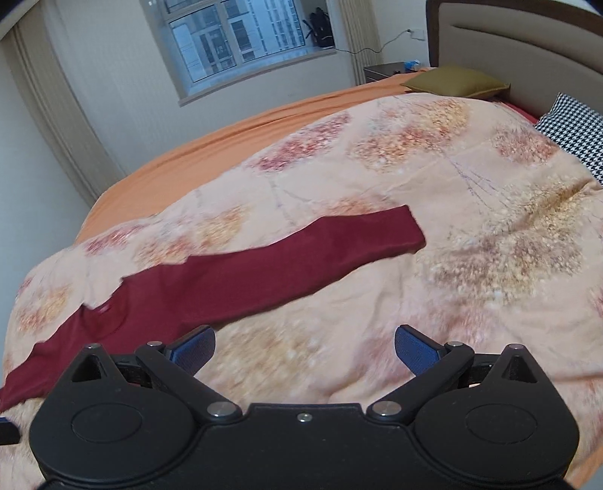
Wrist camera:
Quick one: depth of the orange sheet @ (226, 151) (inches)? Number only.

43.1

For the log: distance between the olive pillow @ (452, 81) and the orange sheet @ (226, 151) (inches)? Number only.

40.4

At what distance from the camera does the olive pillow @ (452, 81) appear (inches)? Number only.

35.7

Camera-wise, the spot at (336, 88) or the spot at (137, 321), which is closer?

spot at (137, 321)

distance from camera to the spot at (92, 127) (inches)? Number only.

69.3

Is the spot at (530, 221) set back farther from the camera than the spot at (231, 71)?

no

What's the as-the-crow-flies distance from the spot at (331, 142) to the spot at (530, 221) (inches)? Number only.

17.8

